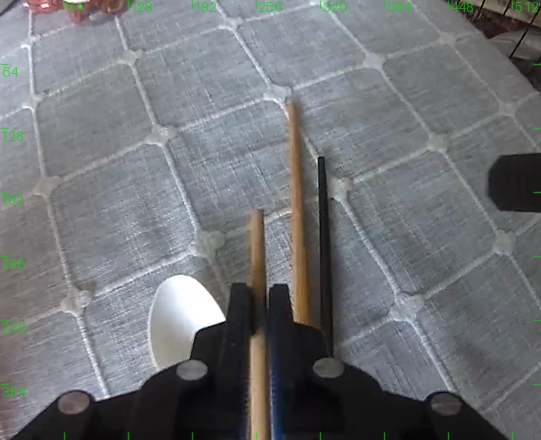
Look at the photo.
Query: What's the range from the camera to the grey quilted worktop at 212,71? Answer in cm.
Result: About 21.7 cm.
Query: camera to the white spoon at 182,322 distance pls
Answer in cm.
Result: About 15.3 cm.
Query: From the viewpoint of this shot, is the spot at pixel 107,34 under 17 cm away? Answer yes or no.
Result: No.
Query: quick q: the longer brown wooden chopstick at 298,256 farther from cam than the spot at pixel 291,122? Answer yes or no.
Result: No.
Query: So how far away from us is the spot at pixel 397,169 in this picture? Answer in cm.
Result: About 19.5 cm.
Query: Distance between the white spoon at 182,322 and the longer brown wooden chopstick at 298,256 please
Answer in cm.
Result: About 6.0 cm.
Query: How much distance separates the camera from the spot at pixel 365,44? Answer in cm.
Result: About 23.0 cm.
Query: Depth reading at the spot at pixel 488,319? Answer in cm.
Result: About 16.4 cm.
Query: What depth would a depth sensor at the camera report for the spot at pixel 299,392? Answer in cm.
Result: About 7.5 cm.
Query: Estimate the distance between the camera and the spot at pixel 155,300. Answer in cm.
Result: About 15.3 cm.
